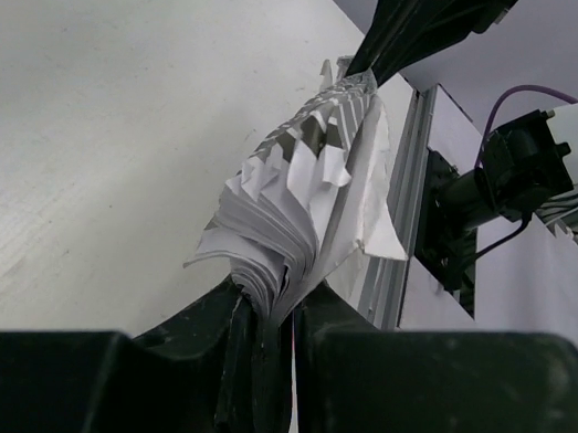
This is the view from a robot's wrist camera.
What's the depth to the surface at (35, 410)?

Roughly 31 mm.

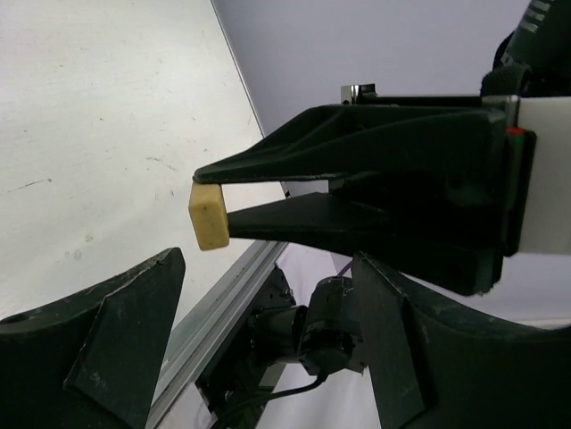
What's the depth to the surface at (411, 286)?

Roughly 100 mm.

